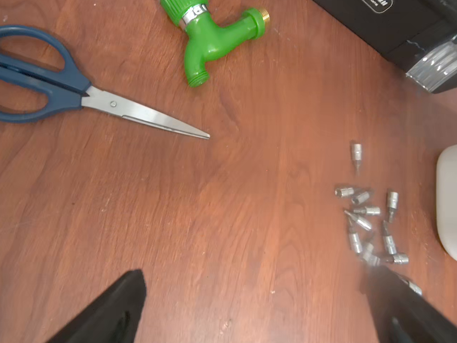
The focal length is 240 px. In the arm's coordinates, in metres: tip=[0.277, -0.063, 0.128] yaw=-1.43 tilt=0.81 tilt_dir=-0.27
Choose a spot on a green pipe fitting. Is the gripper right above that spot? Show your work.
Green pipe fitting: at (212, 41)
Spot straight below the gripper: (205, 240)
Error right in the picture ≈ -0.007 m, ignoring height (the point only appears right of the landing spot because of the viewpoint)
Error up in the picture ≈ 0.161 m
Picture right, in the arm's axes = (cos(yaw), sin(yaw)) = (cos(-1.43), sin(-1.43)) = (0.140, -0.990)
Picture up, in the arm's axes = (-sin(yaw), cos(yaw)) = (0.990, 0.140)
Move = error right × picture right + error up × picture up = -0.007 × (0.140, -0.990) + 0.161 × (0.990, 0.140) = (0.158, 0.029) m
New position = tip + move = (0.277, -0.063) + (0.158, 0.029) = (0.435, -0.034) m
Distance to move = √(0.158² + 0.029²) = 0.161 m
Lined up (within 0.02 m)? 0.161 ≥ 0.02, so no
